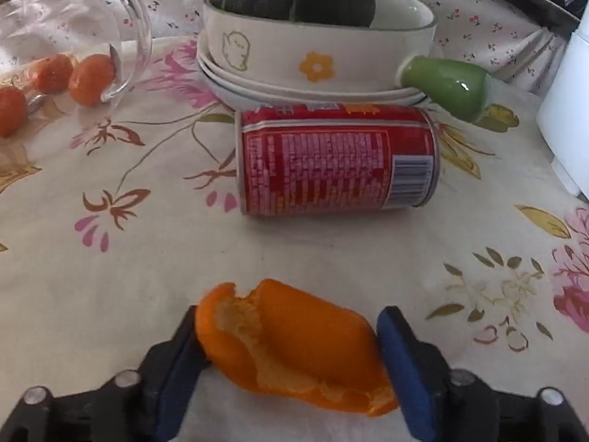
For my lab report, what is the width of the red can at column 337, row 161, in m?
Probably around 0.046 m.

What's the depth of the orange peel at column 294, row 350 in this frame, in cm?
Looks like 9.6 cm.

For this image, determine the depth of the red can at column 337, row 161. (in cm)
It's 12.6 cm away.

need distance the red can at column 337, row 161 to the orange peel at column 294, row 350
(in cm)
It's about 7.2 cm.

